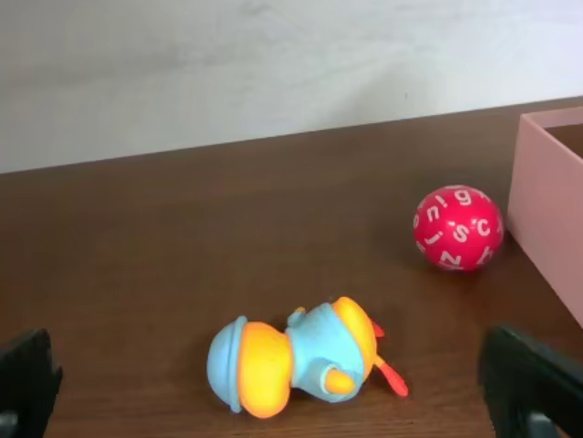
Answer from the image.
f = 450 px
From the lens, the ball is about 0.32 m away.
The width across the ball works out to 0.06 m.
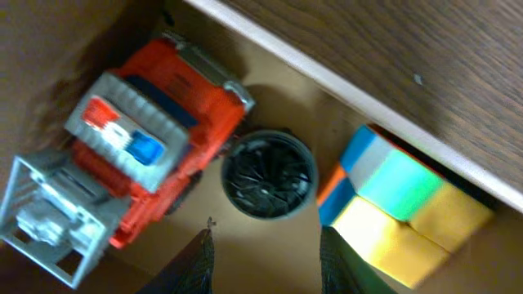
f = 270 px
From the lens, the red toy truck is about 0.09 m away.
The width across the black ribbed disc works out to 0.05 m.
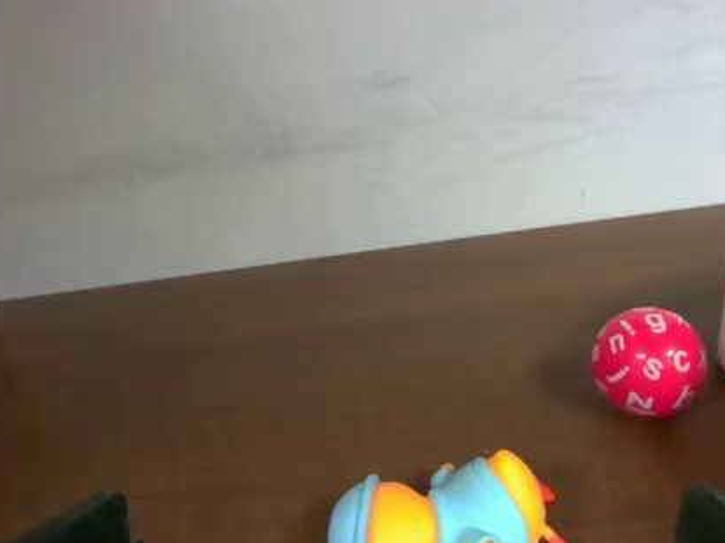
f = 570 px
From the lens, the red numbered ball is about 0.32 m away.
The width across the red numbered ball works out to 0.06 m.
